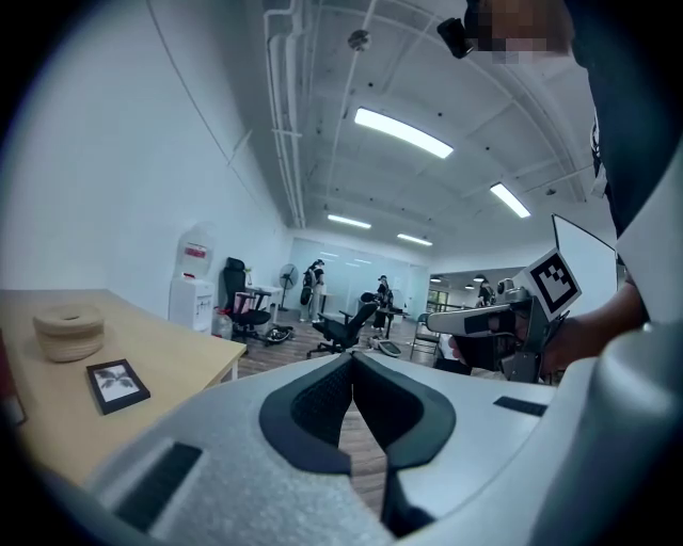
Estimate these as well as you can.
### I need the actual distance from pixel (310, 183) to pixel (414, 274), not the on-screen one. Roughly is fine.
about 4.5 m

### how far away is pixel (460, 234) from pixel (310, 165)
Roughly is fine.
about 5.3 m

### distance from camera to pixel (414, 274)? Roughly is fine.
about 5.5 m

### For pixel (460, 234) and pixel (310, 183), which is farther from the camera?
pixel (460, 234)

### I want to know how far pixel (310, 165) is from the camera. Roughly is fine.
about 3.3 m

